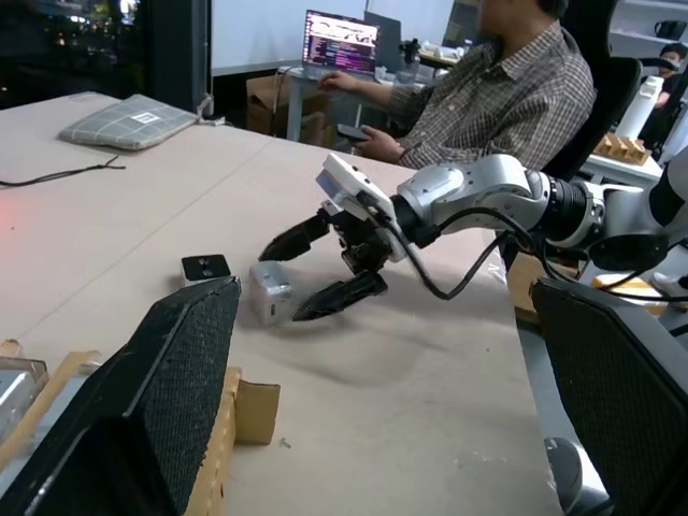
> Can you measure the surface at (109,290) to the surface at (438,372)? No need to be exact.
11 in.
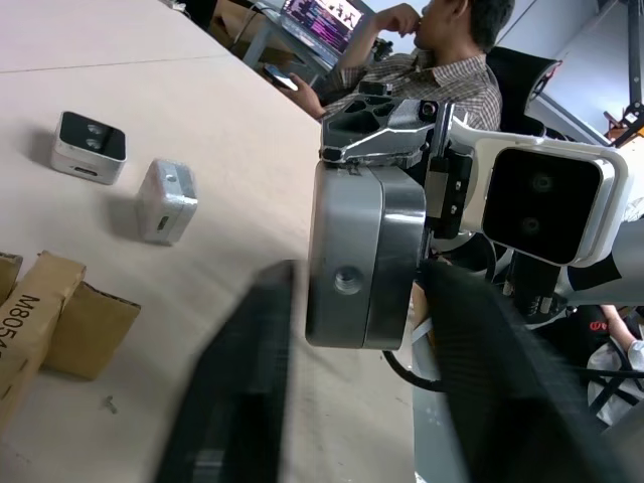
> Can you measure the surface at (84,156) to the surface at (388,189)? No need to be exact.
9 in.
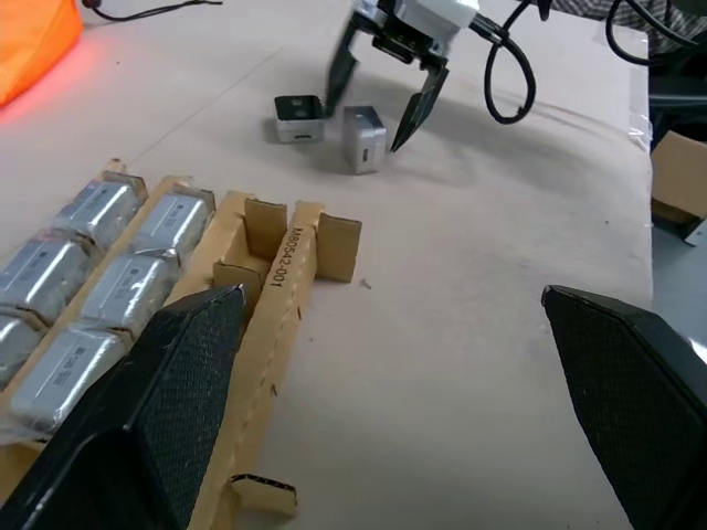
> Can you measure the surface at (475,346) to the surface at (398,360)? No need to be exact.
2 in.
